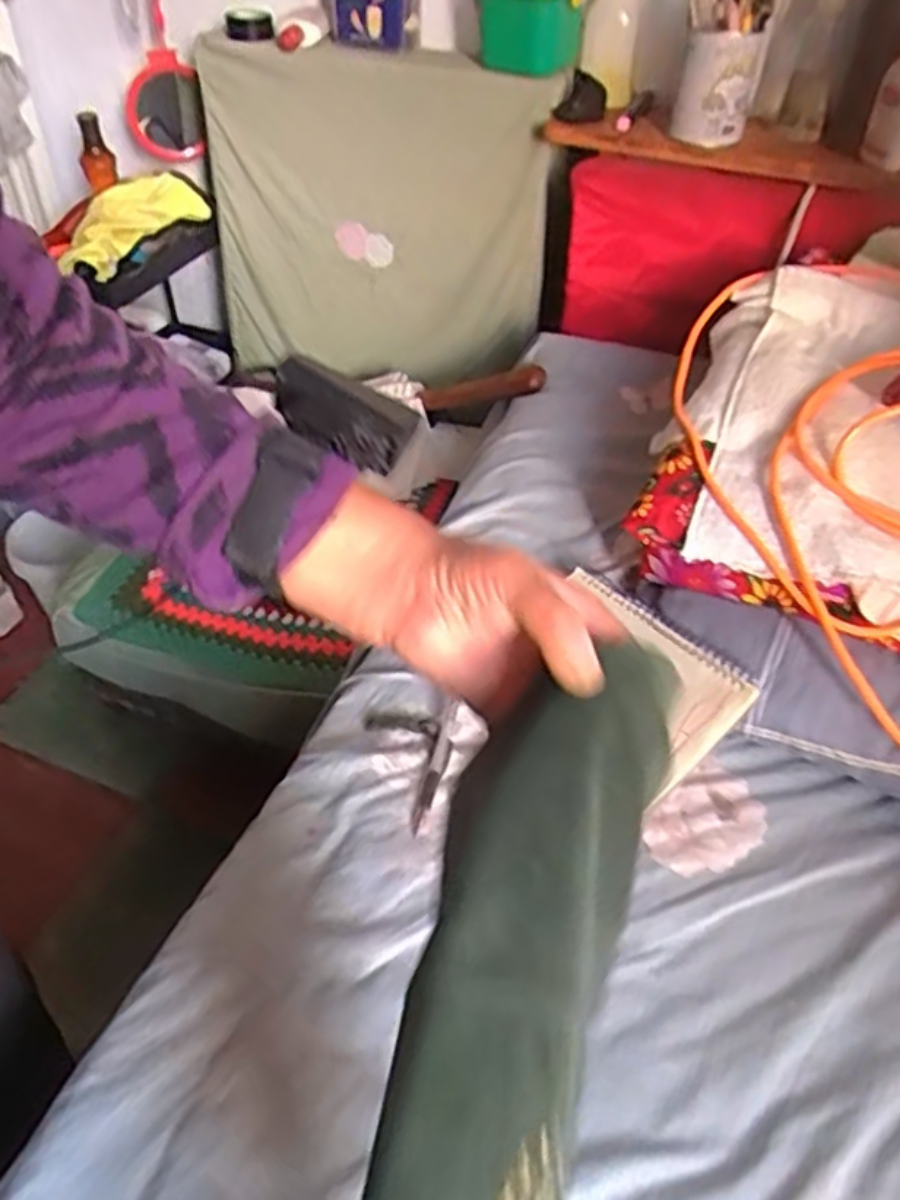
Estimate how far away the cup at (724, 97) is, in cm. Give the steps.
Edges: (730, 31), (703, 148)
Physical size ≈ 12.7 cm
Size in pixels = √((730 − 703)² + (148 − 31)²) = 120 px
Focal length ≈ 870 px
Distance from the camera = focal length × physical size / size in pixels = 870 × 12.7 / 120 = 92.1 cm
